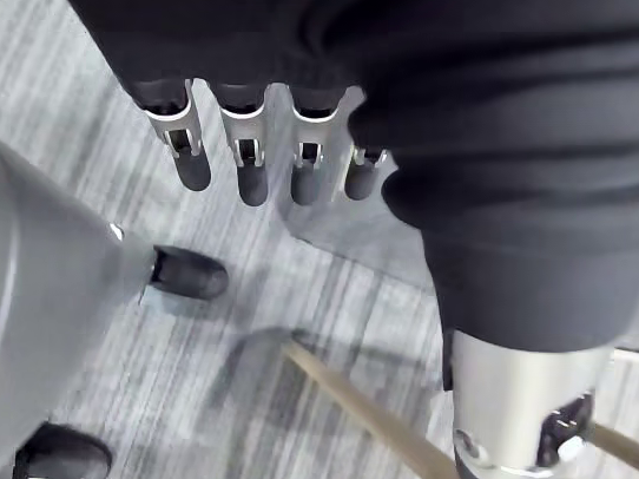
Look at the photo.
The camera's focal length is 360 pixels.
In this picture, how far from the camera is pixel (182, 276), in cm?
50.5
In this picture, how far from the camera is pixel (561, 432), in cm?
8.4
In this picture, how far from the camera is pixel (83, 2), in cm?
7.2
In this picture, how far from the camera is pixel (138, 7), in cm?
7.1
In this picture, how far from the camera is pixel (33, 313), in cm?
12.3
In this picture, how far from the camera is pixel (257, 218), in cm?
55.1
